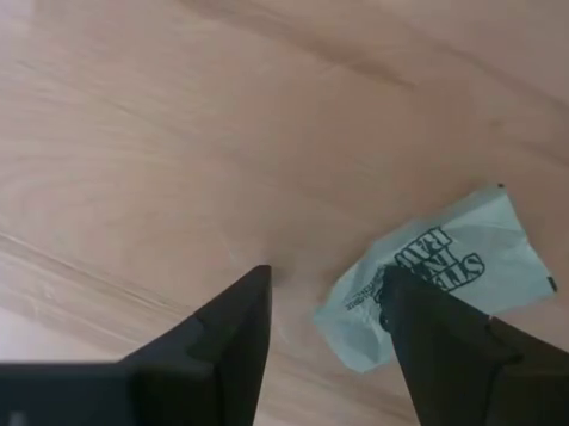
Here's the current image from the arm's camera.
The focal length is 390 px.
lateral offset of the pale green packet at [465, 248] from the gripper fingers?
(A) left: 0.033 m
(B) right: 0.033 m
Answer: (B)
